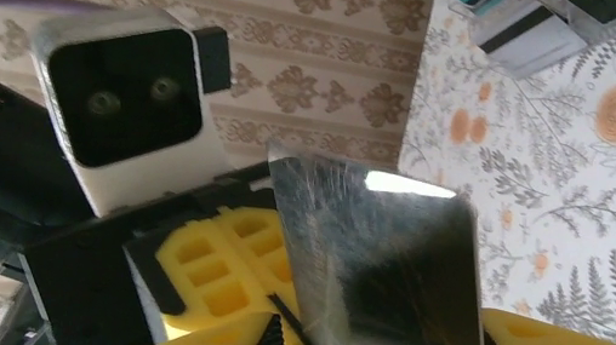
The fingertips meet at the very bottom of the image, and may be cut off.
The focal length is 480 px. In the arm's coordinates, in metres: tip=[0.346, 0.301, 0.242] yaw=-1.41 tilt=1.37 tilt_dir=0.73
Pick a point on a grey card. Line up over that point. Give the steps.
Grey card: at (382, 274)
Spot straight below the gripper: right of the image
Gap right in the image ≈ 0.021 m (as if seen from straight overhead; perspective puts the point's pixel left of the landing spot)
Gap up in the image ≈ 0.005 m
Image right, in the arm's axes = (cos(yaw), sin(yaw)) = (cos(-1.41), sin(-1.41)) = (0.160, -0.987)
Image up, in the arm's axes = (-sin(yaw), cos(yaw)) = (0.987, 0.160)
Move = gap right × image right + gap up × image up = 0.021 × (0.160, -0.987) + 0.005 × (0.987, 0.160) = (0.008, -0.020) m
Target = tip + move = (0.346, 0.301) + (0.008, -0.020) = (0.354, 0.281) m
Distance to move = √(0.008² + (-0.020)²) = 0.022 m
Lined up already (within 0.02 m)? 0.022 ≥ 0.02, so no
